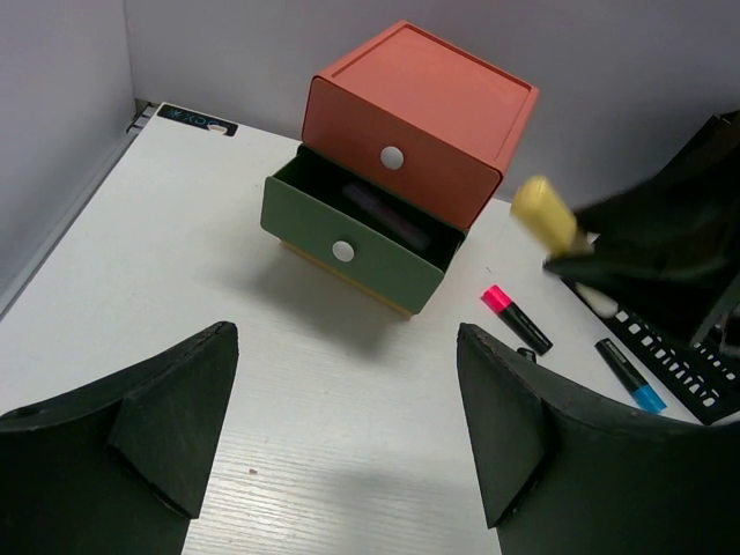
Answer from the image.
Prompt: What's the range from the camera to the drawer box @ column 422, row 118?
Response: 15.6 in

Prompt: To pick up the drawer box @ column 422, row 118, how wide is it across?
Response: 7.1 in

